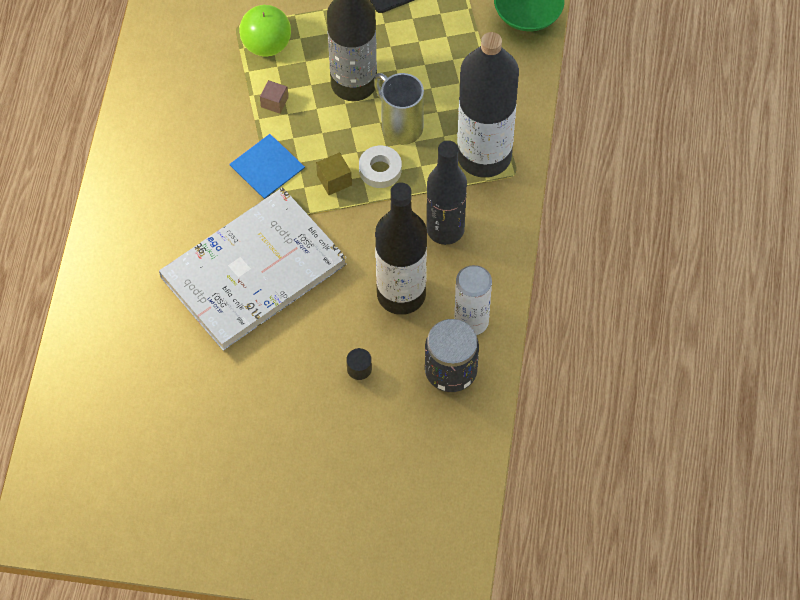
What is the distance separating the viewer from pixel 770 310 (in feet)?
12.995

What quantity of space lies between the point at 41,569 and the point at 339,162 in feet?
2.574

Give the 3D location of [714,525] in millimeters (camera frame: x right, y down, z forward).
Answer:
(575, 412, 3751)

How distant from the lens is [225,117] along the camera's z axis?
10.878 feet

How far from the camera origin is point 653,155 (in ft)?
13.544

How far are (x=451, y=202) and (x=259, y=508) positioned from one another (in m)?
0.541

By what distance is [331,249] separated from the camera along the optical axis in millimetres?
3171

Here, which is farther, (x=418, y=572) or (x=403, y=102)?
(x=403, y=102)

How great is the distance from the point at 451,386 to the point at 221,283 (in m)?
0.392

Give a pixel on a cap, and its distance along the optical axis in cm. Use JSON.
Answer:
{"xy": [359, 364], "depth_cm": 306.9}

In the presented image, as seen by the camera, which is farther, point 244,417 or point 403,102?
point 403,102

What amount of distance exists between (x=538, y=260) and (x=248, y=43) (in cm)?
92.7

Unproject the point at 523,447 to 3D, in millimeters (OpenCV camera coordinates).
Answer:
(230, 275, 3826)

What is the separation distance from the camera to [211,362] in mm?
3107

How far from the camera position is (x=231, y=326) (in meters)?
3.108

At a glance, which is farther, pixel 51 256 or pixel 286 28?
pixel 51 256

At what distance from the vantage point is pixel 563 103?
13.740 ft

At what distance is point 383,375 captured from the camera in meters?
3.095
